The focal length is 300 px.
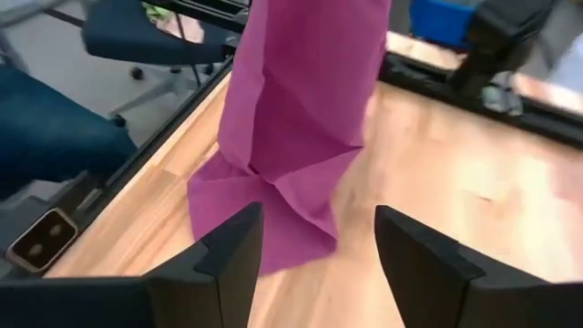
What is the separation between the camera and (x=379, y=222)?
0.330 feet

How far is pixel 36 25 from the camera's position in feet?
5.873

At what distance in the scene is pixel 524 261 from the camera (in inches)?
12.89

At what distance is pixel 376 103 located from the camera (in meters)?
0.462

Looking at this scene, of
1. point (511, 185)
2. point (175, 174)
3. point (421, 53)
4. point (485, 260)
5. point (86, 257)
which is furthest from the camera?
point (421, 53)

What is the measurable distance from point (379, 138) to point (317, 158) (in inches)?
5.61

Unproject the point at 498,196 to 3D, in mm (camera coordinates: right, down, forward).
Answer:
(269, 40, 381)

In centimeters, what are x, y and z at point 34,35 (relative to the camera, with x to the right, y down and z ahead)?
(-153.0, -77.3, 173.1)

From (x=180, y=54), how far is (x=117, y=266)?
0.989 meters

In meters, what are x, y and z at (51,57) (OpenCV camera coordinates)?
(-1.346, -0.602, 1.628)

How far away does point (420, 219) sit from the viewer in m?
0.342

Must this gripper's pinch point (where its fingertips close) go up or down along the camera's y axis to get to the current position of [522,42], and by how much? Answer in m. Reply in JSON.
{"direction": "up", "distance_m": 0.182}

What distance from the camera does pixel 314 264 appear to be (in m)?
0.291

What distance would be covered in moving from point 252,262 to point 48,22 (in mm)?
2483

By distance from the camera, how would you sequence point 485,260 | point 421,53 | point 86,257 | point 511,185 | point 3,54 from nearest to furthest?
point 485,260
point 86,257
point 511,185
point 421,53
point 3,54

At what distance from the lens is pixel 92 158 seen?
66.1cm

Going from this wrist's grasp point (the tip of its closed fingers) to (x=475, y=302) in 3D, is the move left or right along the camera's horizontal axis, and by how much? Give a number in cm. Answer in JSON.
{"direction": "right", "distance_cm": 2.5}

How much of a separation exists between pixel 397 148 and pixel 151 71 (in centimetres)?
162.8

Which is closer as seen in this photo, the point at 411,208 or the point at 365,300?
the point at 365,300

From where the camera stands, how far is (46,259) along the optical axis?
24.2 centimetres

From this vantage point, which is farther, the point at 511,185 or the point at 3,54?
the point at 3,54

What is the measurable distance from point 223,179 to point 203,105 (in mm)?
133

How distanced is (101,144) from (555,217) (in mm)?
829

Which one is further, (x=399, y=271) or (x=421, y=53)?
(x=421, y=53)

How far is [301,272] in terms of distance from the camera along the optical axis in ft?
0.932

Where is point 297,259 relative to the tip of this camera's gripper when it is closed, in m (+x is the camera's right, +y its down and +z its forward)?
(-0.006, 0.074, 0.182)

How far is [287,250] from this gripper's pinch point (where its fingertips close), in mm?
199
